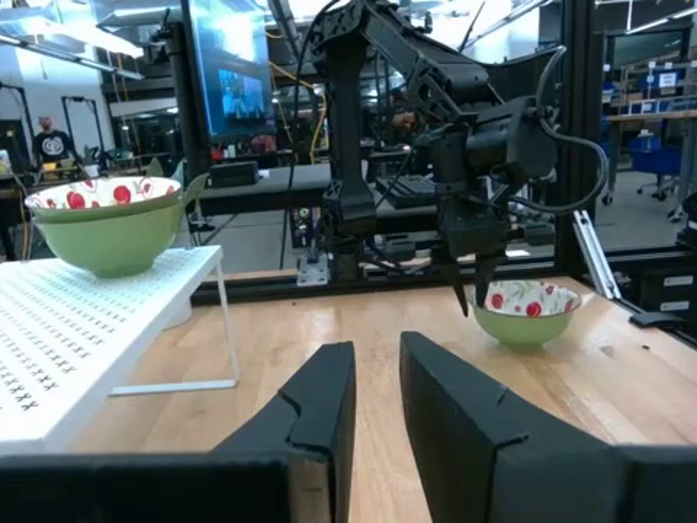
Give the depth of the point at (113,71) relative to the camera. Approx. 427.1 centimeters.
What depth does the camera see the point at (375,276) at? Approx. 78.1 centimeters.
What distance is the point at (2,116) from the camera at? Approx. 397.1 centimeters.
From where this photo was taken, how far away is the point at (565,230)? Approx. 75.6 centimeters.
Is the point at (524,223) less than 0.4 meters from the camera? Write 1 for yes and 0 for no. 0
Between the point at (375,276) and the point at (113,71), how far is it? Approx. 451.5 centimeters.
